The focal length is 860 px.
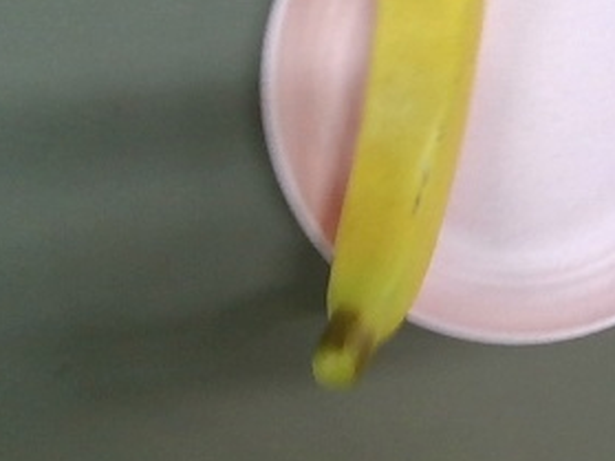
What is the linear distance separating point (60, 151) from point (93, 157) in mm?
13

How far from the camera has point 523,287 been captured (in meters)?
0.34

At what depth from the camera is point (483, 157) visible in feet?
1.09

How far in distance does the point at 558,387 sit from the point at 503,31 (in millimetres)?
154

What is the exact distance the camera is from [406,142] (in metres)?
0.28

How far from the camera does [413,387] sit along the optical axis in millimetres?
367

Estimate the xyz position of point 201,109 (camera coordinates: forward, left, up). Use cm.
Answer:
(34.7, 4.0, 4.8)

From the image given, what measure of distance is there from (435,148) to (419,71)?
26 millimetres

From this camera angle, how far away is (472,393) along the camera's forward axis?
1.198 feet

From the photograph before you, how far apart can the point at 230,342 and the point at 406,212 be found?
12.0cm

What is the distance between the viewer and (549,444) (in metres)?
0.37

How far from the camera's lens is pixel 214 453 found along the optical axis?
0.38 metres

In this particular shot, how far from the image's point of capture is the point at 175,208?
1.173ft

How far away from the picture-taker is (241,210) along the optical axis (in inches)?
13.98

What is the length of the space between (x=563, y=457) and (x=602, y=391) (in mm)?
35

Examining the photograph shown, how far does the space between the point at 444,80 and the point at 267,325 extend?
139 millimetres

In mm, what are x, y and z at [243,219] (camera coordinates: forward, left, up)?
(356, 24, 5)

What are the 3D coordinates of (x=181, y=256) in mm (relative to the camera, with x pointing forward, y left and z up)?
(362, 49, -11)
